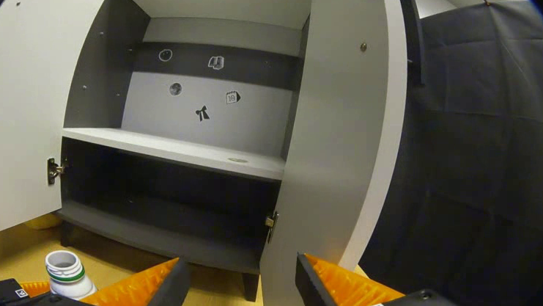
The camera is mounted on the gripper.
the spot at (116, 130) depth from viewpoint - 51 cm
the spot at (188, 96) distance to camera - 61 cm
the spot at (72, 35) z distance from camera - 28 cm
